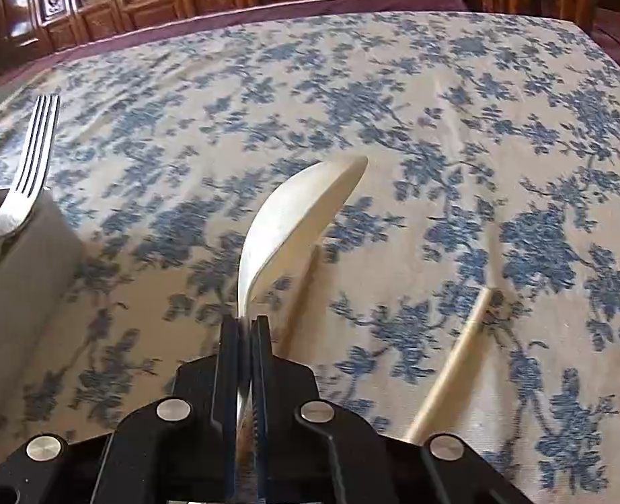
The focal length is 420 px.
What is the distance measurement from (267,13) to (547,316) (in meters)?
1.061

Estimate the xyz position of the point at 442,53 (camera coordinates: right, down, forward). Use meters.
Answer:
(0.154, -0.213, 0.405)

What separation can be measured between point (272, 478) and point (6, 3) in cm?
207.2

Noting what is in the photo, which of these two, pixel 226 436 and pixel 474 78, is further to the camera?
pixel 474 78

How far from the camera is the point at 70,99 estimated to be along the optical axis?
50.1 centimetres

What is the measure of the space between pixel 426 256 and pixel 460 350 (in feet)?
0.201

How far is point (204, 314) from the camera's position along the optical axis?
0.713ft

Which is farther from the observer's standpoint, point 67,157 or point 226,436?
point 67,157

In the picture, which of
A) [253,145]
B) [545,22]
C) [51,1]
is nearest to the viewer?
[253,145]

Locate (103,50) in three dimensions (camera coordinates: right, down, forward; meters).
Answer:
(-0.640, -0.645, 1.084)

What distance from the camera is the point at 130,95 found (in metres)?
0.450

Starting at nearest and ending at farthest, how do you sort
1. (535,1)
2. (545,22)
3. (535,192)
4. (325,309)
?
(325,309) < (535,192) < (545,22) < (535,1)

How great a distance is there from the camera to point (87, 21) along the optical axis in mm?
1221

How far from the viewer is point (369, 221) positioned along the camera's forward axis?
248 mm

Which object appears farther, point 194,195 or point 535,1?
point 535,1

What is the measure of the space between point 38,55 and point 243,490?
6.158 ft

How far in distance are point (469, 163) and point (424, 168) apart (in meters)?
0.034

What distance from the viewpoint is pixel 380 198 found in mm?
261

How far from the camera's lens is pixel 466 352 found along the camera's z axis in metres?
0.182

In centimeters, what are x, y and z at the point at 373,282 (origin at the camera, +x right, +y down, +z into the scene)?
(3.4, 1.6, 21.8)

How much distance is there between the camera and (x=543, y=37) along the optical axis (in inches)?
16.62

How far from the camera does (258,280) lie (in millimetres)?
123

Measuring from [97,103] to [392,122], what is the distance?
0.385 meters
